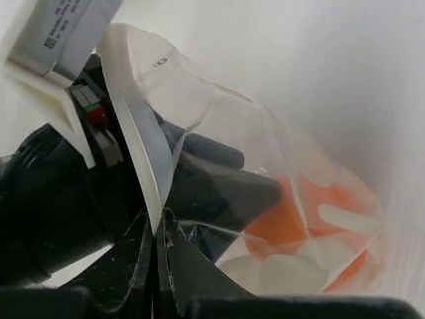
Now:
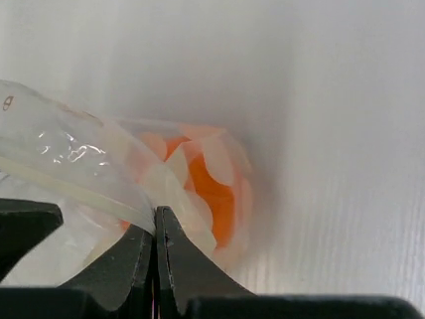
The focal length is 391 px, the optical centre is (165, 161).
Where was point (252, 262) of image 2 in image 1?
[368, 286]
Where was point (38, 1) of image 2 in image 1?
[189, 14]
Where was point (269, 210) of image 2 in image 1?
[394, 239]
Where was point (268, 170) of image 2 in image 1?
[399, 201]
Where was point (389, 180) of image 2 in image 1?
out of view
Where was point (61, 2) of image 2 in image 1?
[210, 17]
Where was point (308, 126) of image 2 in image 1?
out of view
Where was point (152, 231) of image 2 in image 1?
on the gripper
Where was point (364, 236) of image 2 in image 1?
out of view
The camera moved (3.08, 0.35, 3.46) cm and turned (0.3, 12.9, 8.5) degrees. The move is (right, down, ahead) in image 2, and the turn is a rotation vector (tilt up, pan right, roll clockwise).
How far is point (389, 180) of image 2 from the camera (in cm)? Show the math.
Same point in image 1: out of view, so can't triangulate
Depth ≈ 22.4 cm
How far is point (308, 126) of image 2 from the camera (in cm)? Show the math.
Same point in image 1: out of view, so can't triangulate
Depth ≈ 24.6 cm
